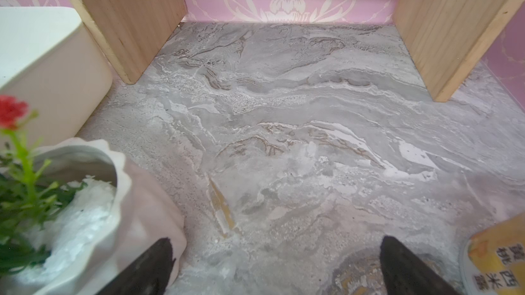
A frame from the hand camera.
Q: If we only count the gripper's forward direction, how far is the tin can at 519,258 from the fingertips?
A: 1.1 cm.
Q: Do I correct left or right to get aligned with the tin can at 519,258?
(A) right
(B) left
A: A
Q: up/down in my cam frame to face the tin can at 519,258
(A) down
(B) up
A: A
